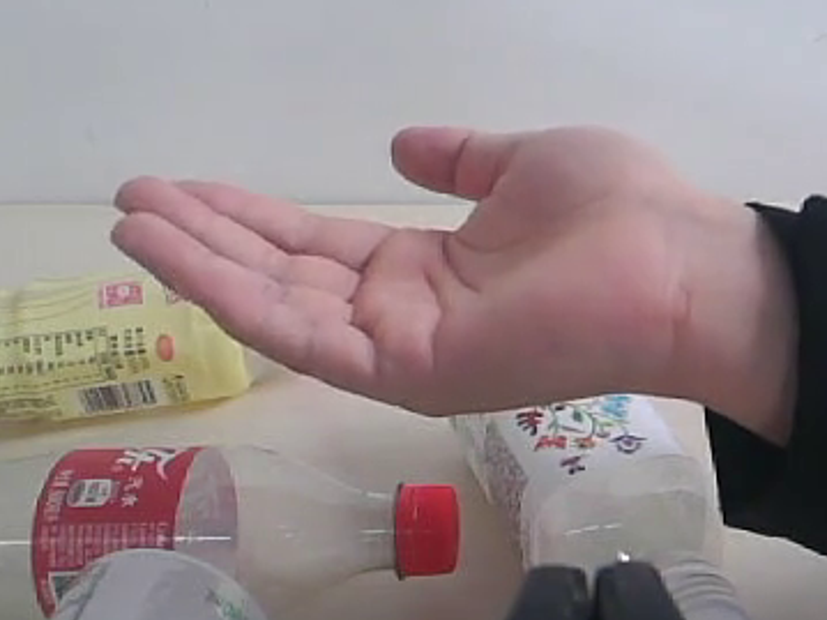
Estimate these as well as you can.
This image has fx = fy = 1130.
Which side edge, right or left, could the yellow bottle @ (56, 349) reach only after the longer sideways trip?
right
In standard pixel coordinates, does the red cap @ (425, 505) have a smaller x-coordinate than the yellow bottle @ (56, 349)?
no
